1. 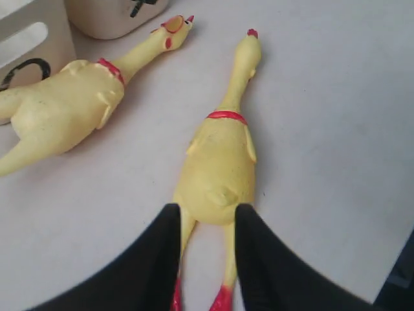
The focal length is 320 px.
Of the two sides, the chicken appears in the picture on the left.
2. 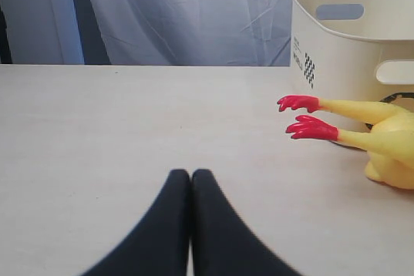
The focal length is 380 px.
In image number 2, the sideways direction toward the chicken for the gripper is right.
